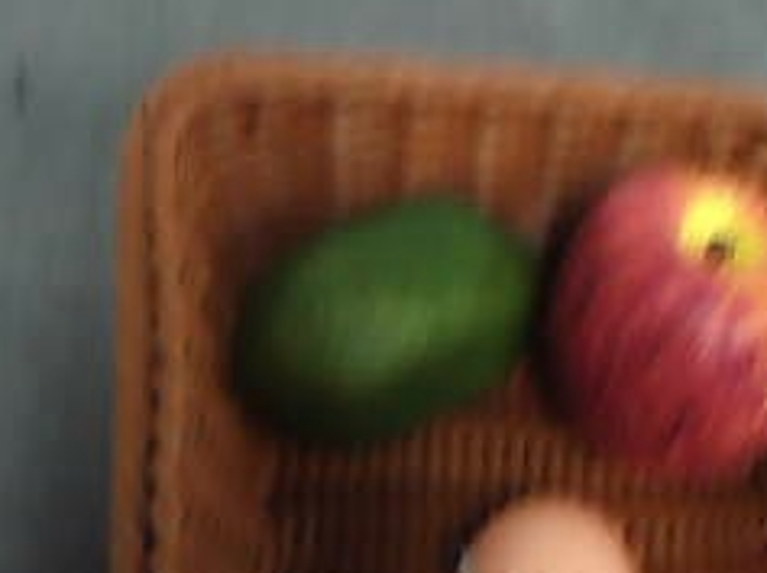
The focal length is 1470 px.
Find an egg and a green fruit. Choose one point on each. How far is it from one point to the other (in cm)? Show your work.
Egg: at (558, 545), depth ≈ 32.7 cm
Green fruit: at (383, 325), depth ≈ 33.5 cm
Offset in the image plane ≈ 6.3 cm
Depth offset = 33.5 − 32.7 = 0.8 cm
Straight-line distance = √(offset in the image plane² + depth offset²) = √(6.3² + 0.8²) = 6.4 cm
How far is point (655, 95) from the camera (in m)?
0.397
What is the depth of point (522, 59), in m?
0.487
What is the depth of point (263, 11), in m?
0.474
